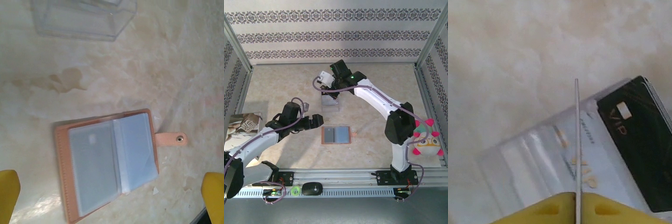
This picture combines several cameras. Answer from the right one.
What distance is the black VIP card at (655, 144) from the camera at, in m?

~0.222 m

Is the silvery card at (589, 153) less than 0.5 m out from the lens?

yes

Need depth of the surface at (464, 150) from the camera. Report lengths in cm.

~26.8 cm

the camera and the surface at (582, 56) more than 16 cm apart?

yes

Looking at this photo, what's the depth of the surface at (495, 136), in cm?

~27.2 cm

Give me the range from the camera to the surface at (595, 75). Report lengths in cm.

~29.1 cm

